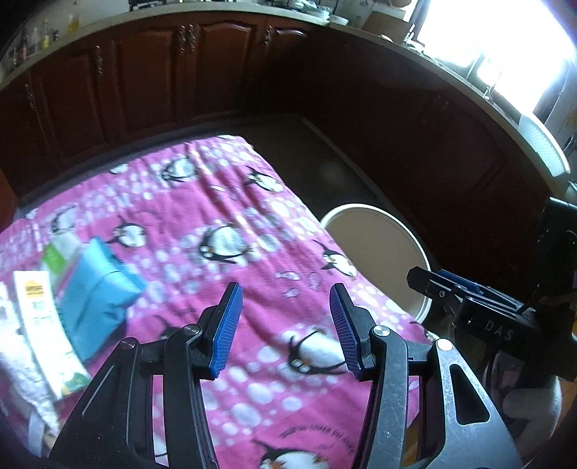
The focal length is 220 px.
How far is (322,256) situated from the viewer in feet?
0.786

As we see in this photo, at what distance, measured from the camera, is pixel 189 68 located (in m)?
0.779

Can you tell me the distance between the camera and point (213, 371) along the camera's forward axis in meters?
0.065

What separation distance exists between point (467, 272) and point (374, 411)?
3.802ft

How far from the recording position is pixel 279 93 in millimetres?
1204

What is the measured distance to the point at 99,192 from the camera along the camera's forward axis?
225mm

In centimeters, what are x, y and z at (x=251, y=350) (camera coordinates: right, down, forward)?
(-3.0, 10.0, 17.5)

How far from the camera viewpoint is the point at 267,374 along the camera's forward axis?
163 millimetres

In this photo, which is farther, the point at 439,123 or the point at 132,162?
the point at 439,123

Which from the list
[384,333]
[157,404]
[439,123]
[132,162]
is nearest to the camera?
[384,333]

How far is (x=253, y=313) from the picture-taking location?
0.196 m

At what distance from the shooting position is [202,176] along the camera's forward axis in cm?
27.3

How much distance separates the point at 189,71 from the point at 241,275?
1.114 metres

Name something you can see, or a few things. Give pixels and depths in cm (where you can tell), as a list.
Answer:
- bucket [379, 245]: 48.9 cm
- white-and-green carton [47, 325]
- dark wood cabinets [144, 72]: 65.7 cm
- penguin-print cloth [224, 202]: 25.7 cm
- blue pouch [96, 299]

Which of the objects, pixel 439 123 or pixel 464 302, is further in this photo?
pixel 439 123

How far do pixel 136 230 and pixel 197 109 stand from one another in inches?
43.22

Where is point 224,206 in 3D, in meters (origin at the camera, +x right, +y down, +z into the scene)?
(-0.072, -0.035, 0.255)

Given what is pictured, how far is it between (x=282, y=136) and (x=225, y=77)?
51.9cm
